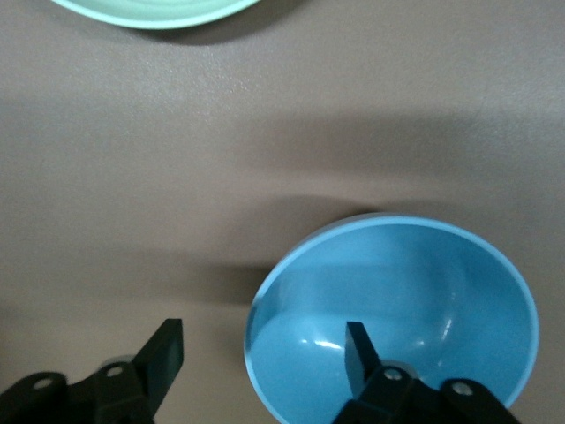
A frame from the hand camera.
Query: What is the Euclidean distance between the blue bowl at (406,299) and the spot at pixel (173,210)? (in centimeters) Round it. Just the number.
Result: 15
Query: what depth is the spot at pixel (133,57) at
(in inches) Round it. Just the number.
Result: 7
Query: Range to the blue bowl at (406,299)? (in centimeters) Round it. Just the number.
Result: 21
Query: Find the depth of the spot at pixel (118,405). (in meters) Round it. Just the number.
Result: 0.09
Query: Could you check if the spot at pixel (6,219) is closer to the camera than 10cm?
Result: No.
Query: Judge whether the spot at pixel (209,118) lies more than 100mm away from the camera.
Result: Yes.
